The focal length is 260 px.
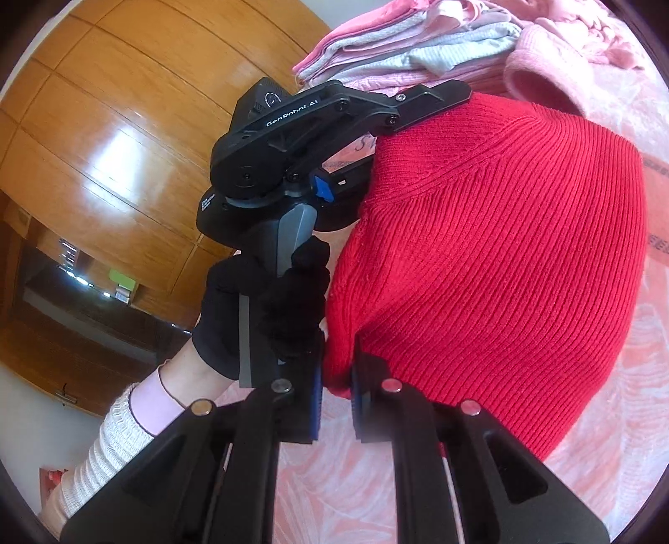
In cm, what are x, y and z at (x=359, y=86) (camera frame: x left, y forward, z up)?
(-3.9, 34.0, 31.0)

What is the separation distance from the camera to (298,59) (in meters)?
1.339

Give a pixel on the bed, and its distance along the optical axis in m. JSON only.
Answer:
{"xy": [334, 481], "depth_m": 0.198}

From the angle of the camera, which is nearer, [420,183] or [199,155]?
[420,183]

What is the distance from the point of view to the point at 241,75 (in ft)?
3.871

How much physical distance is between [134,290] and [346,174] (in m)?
1.833

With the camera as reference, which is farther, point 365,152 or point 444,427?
point 365,152

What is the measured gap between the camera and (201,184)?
131.1 centimetres

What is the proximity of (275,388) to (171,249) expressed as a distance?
1.598 m

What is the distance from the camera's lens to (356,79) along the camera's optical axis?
342 millimetres

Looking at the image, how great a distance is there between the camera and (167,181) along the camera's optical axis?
3.834 ft

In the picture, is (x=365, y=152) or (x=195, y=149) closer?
(x=365, y=152)

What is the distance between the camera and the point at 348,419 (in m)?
0.225

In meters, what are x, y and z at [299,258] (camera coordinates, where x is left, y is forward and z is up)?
(0.020, 0.139, 0.008)

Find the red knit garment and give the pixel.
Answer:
[501,259]

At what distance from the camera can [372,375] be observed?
0.091 m

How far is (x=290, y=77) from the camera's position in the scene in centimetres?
138.1

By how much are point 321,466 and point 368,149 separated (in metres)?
0.470

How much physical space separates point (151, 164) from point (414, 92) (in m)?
1.549
